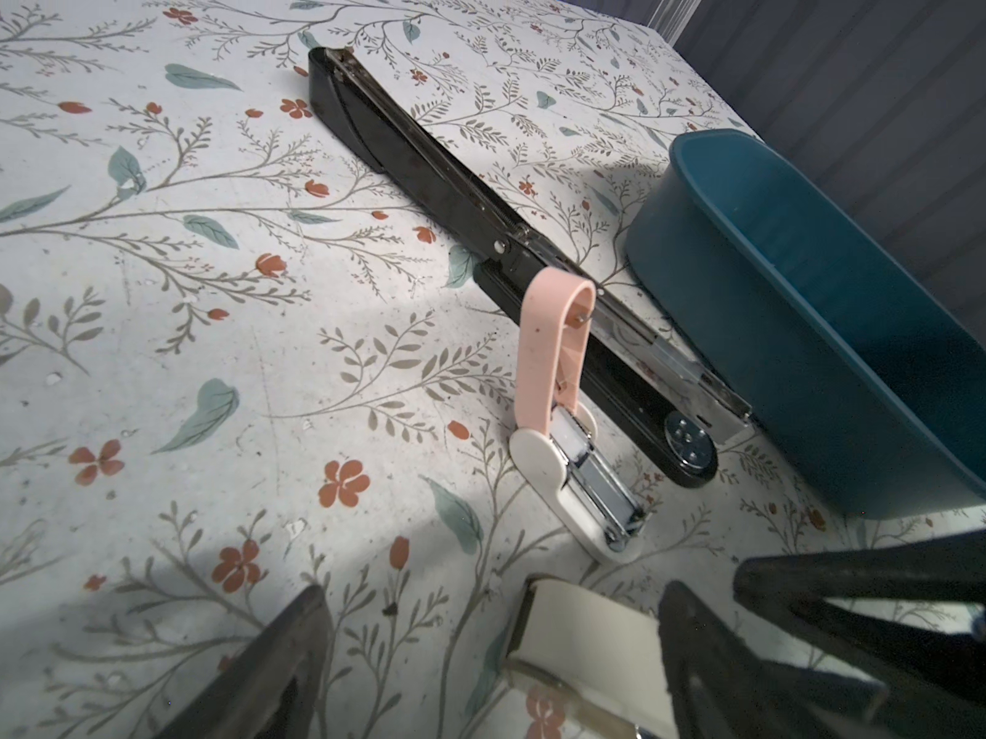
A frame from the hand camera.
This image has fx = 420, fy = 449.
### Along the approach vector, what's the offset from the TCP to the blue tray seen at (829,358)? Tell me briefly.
The blue tray seen at (829,358): 0.120 metres.

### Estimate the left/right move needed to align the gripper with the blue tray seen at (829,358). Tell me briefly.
About 0.166 metres right.

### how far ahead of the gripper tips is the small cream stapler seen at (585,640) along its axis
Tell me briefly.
Roughly 0.010 metres ahead of the tips.

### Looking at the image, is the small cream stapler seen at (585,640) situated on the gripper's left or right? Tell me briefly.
Right, judging by the image.

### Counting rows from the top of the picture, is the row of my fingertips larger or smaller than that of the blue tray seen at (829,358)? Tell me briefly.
The row number is larger for the fingertips.

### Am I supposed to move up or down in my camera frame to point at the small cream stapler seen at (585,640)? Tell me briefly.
It's down.

